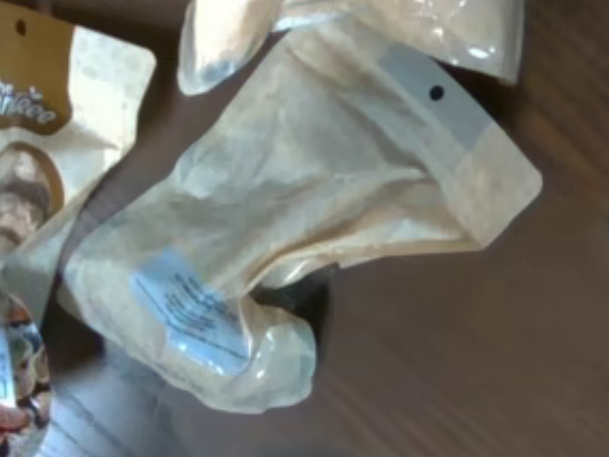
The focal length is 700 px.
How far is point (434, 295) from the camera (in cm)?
37.7
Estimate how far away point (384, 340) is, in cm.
37.7
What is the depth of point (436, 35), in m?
0.33
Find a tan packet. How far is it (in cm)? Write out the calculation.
Location: (352, 168)
Edges: (158, 370), (448, 77)
Size in the image = √((448 - 158)² + (370 - 77)²) = 412 px
Actual size ≈ 20.3 cm
Distance = focal length · actual size / size in the image = 700 · 20.3 / 412 = 34.5 cm
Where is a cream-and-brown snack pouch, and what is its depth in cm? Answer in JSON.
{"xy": [9, 86], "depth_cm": 36.0}
